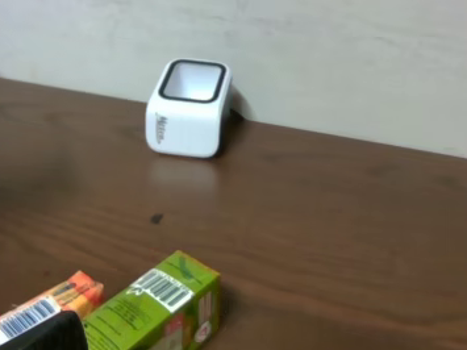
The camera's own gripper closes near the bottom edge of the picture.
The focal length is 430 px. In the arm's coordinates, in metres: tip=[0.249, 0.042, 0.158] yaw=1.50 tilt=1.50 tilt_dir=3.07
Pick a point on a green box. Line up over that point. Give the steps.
Green box: pixel (144, 328)
Where the gripper would land: below the picture
Gap right in the picture ≈ -0.069 m
Gap up in the picture ≈ 0.090 m
Picture right, in the arm's axes = (cos(yaw), sin(yaw)) = (cos(1.50), sin(1.50)) = (0.071, 0.997)
Picture up, in the arm's axes = (-sin(yaw), cos(yaw)) = (-0.997, 0.071)
Move = gap right · picture right + gap up · picture up = -0.069 · (0.071, 0.997) + 0.090 · (-0.997, 0.071) = (-0.095, -0.062) m
New position = tip + move = (0.249, 0.042) + (-0.095, -0.062) = (0.154, -0.020) m
Distance to move = √((-0.095)² + (-0.062)²) = 0.113 m
Lined up before the move (within 0.02 m)? 0.113 ≥ 0.02, so no
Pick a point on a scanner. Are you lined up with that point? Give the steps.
Scanner: pixel (188, 108)
Where the gripper would land: below the picture
Gap right in the picture ≈ -0.112 m
Gap up in the picture ≈ 0.392 m
Picture right, in the arm's axes = (cos(yaw), sin(yaw)) = (cos(1.50), sin(1.50)) = (0.071, 0.997)
Picture up, in the arm's axes = (-sin(yaw), cos(yaw)) = (-0.997, 0.071)
Move = gap right · picture right + gap up · picture up = -0.112 · (0.071, 0.997) + 0.392 · (-0.997, 0.071) = (-0.399, -0.084) m
New position = tip + move = (0.249, 0.042) + (-0.399, -0.084) = (-0.150, -0.042) m
Distance to move = √((-0.399)² + (-0.084)²) = 0.408 m
Lined up (within 0.02 m)? 0.408 ≥ 0.02, so no
